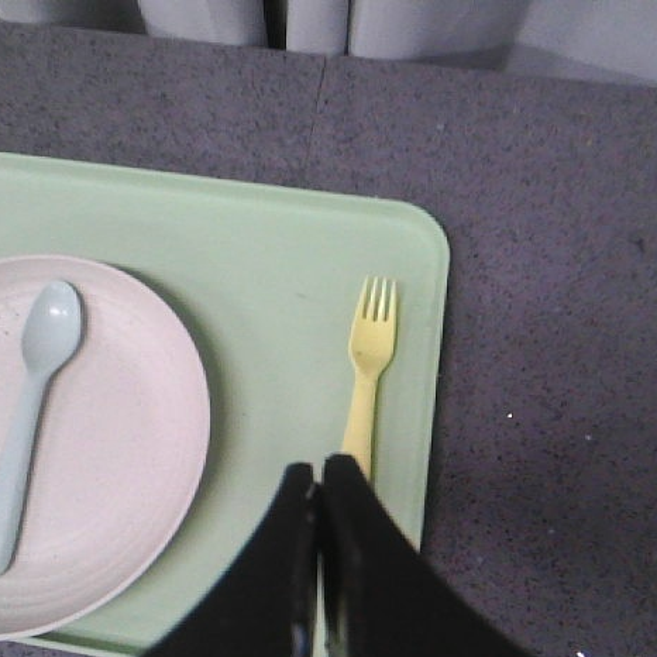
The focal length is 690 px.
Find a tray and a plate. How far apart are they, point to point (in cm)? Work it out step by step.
Tray: pixel (260, 267), depth ≈ 41.3 cm
Plate: pixel (121, 443), depth ≈ 37.3 cm
Offset in the image plane ≈ 12.0 cm
Depth offset = 41.3 - 37.3 = 4.0 cm
Distance = √(offset in the image plane² + depth offset²) = √(12.0² + 4.0²) = 12.6 cm
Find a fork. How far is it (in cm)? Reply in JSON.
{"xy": [372, 337], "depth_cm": 39.2}
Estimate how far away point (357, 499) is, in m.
0.096
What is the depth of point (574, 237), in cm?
41.9
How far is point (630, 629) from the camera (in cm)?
34.2
